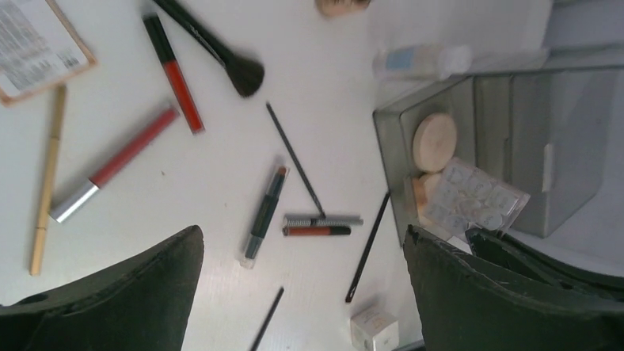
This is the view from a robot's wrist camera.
If this photo were rotated a quarter turn anticlockwise, which part would the brush at (214,51) end up in, bottom or top?
Bottom.
Suppose a grasp at the current spot misses the brush at (214,51). Seen from the camera, which side of the empty grasp is the brush at (214,51) on, left or right?
Left.
Does the compact at (24,47) fall inside the right half of the frame?
No.
